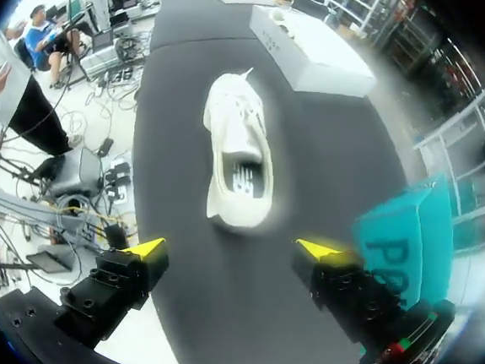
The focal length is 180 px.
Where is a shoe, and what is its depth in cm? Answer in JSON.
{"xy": [235, 114], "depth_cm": 23.7}
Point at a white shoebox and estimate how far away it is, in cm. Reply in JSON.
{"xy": [316, 61], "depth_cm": 29.7}
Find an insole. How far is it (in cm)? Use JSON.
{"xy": [243, 176], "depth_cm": 23.6}
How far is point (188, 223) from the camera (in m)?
0.267
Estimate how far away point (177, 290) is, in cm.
23.1
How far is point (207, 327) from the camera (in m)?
0.214
